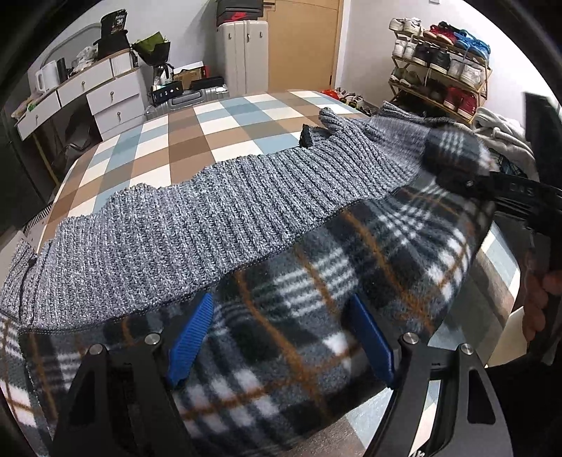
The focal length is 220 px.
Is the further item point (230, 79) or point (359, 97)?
point (359, 97)

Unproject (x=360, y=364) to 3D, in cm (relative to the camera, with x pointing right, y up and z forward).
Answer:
(4.0, -6.3, 9.1)

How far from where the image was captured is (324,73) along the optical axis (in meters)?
1.652

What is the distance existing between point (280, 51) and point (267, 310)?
6.609 feet

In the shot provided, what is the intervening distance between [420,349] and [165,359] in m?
0.093

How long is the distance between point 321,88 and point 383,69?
68.4cm

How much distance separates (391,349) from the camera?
0.065 m

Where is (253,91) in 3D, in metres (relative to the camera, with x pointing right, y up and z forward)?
(-0.179, 0.935, 1.163)

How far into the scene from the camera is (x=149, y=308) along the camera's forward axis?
0.331 feet

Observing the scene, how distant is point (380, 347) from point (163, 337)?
3.30 inches

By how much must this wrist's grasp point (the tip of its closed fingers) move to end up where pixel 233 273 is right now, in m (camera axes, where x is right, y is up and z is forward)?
(-0.027, 0.015, -0.010)

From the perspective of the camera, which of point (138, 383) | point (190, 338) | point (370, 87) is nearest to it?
point (138, 383)

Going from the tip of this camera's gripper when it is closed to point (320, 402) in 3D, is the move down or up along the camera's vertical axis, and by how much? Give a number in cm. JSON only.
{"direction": "down", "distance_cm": 4.4}

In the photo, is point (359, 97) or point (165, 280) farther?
point (359, 97)

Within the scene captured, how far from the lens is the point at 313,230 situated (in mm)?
134

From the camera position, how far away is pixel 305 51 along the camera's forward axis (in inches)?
55.30

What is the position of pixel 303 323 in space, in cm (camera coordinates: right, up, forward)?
(1.1, -4.3, 10.5)

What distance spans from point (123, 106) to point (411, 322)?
143.0 cm

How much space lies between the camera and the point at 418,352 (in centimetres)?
6.0

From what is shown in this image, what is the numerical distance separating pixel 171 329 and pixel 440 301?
140 mm

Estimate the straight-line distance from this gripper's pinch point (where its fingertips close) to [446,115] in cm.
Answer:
144.6

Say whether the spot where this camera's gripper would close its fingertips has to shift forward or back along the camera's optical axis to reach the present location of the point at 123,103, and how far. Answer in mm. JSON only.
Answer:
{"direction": "forward", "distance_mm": 673}

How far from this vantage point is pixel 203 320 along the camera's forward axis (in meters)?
0.094

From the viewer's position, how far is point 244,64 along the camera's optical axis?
992mm

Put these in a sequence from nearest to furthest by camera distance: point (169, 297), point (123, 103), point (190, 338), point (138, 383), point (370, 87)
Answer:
point (138, 383)
point (190, 338)
point (169, 297)
point (123, 103)
point (370, 87)

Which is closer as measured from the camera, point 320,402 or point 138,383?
point 138,383

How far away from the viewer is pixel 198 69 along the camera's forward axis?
94.4cm
